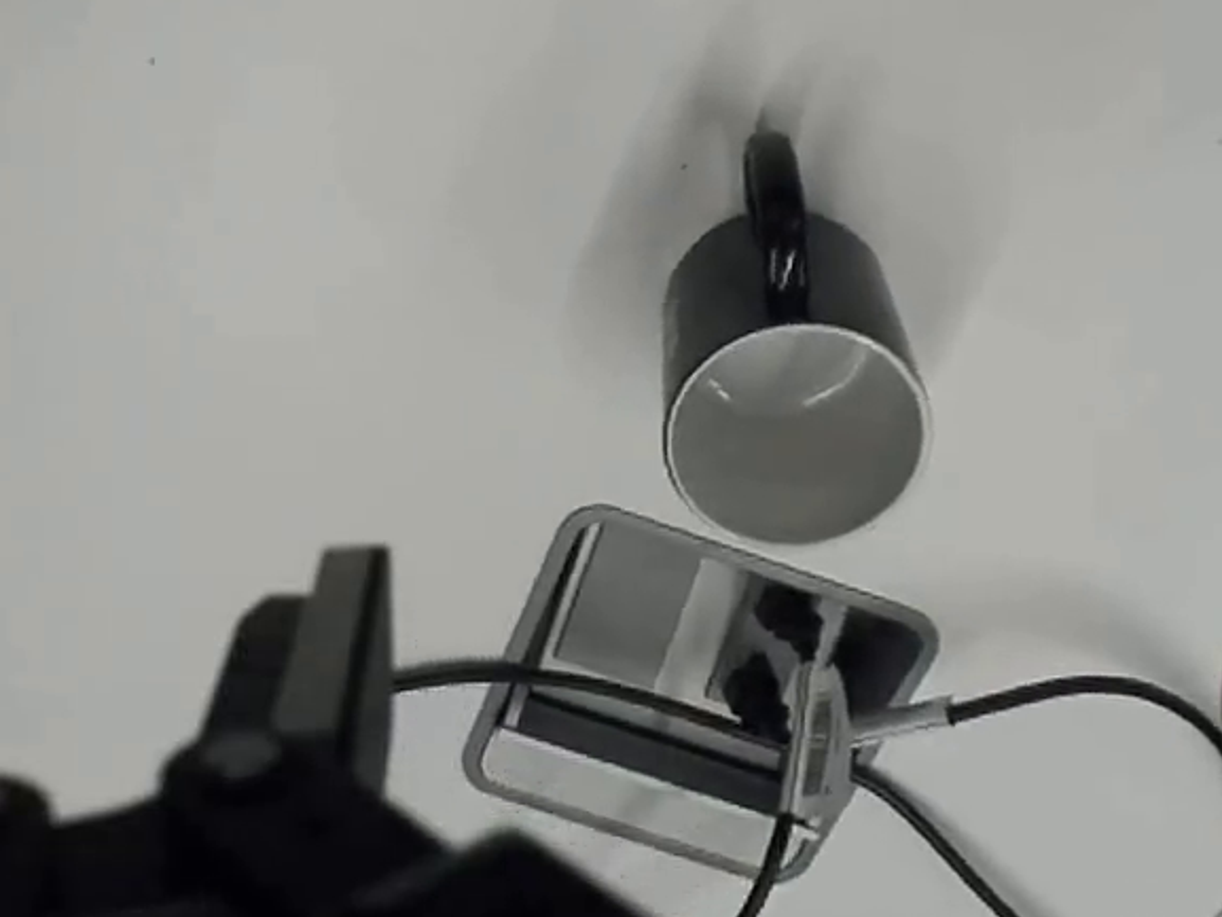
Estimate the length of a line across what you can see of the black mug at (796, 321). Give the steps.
True size ~ 12.5 cm
Endpoints: (796, 157), (796, 543)
Size in the image = 543 - 157 = 386 px
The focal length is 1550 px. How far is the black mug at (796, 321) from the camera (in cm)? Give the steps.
Distance = focal length * true size / size in the image = 1550 * 12.5 / 386 = 50.2 cm
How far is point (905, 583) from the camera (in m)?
0.611
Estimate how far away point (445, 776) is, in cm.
67.5
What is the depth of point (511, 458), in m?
0.603
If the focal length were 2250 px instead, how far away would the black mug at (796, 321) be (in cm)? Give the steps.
Distance = focal length * true size / size in the image = 2250 * 12.5 / 386 = 72.9 cm
